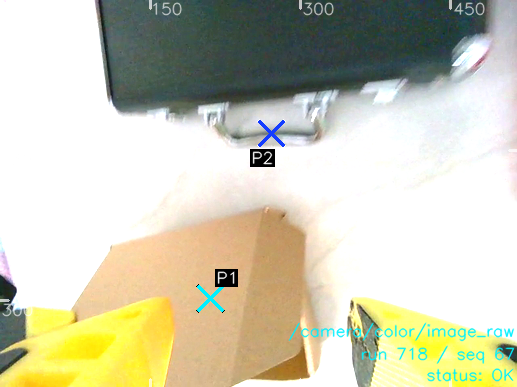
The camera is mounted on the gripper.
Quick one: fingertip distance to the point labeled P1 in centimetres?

14.3 centimeters

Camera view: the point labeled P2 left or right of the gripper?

right

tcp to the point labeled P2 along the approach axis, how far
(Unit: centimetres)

21.3 centimeters

